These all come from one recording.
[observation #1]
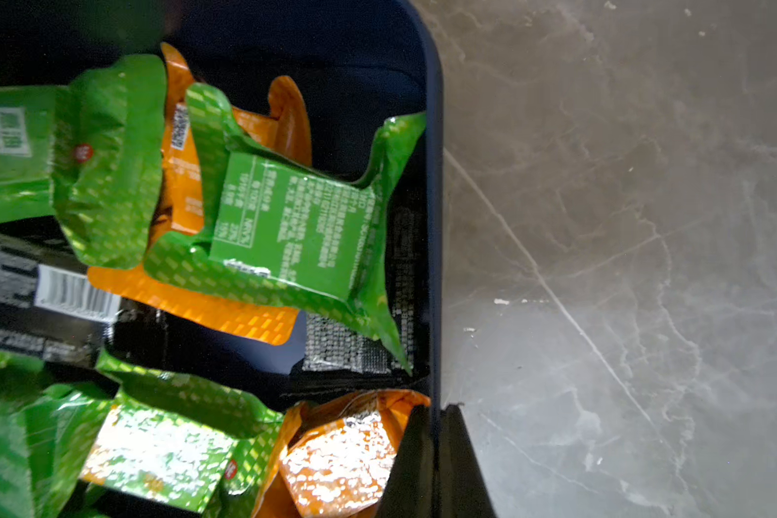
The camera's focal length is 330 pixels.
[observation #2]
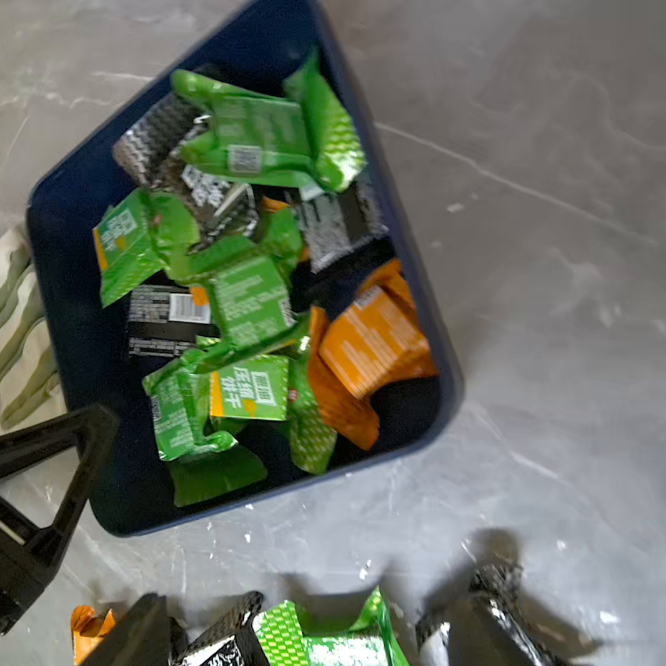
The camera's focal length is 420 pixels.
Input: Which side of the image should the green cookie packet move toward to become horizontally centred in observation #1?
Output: right
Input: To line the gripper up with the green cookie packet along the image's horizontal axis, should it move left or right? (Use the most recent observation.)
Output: left
